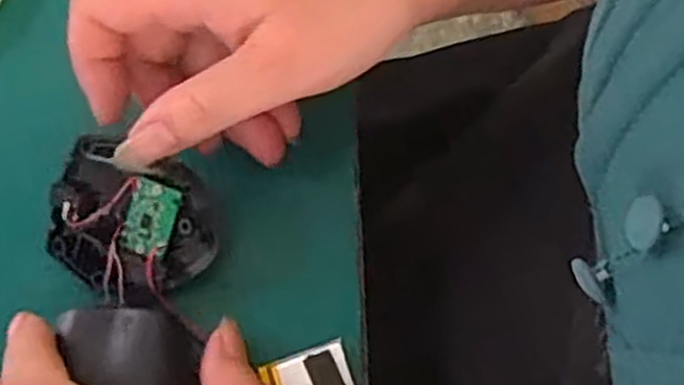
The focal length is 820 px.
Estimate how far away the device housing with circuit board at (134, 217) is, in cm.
29.4
